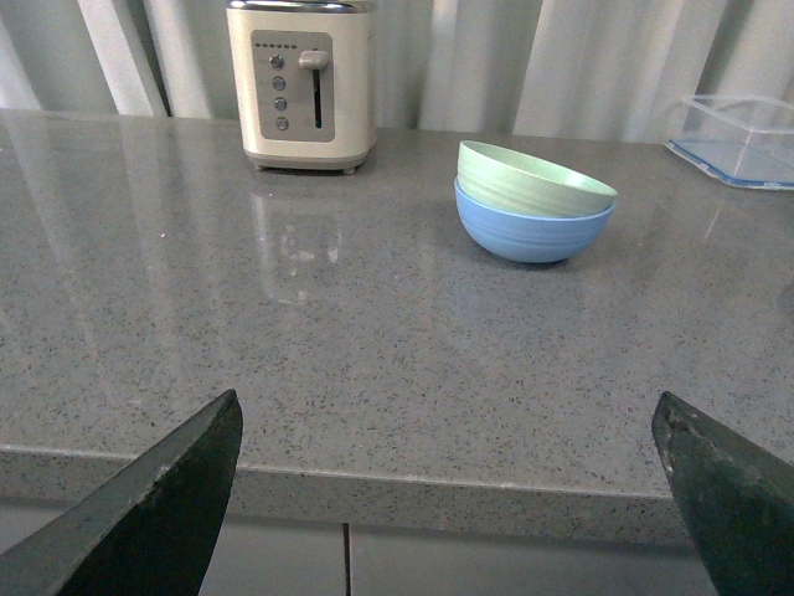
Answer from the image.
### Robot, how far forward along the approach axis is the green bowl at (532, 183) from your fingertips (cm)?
28.5 centimetres

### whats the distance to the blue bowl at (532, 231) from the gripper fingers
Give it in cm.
30.0 centimetres

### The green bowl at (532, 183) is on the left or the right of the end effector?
right

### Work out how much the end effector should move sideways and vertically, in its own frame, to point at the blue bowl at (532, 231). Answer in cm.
9.5 centimetres right / 7.0 centimetres down

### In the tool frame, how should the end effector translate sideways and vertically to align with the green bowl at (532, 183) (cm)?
9.2 centimetres right / 3.5 centimetres down

